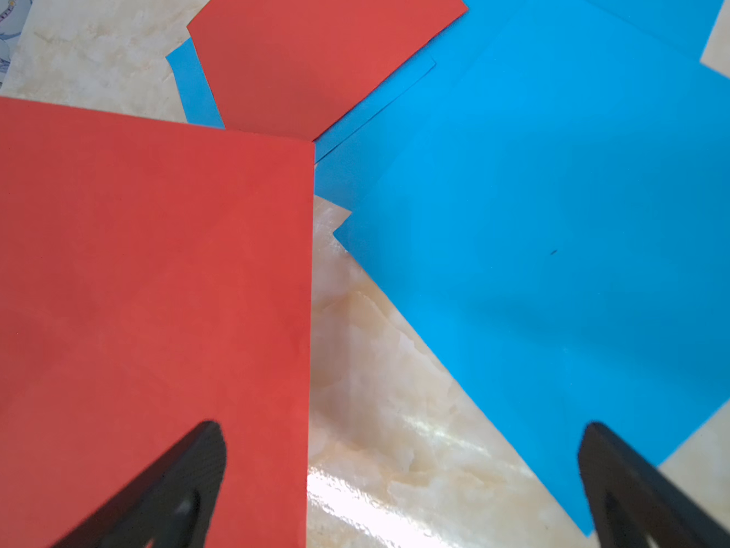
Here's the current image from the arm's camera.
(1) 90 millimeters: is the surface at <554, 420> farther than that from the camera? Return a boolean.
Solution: True
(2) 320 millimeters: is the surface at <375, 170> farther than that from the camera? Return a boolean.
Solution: False
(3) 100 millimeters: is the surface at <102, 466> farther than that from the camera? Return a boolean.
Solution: True
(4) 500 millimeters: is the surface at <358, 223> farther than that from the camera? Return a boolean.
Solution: False
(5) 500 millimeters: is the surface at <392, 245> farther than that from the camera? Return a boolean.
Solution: False
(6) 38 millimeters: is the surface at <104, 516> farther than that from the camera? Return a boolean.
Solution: True
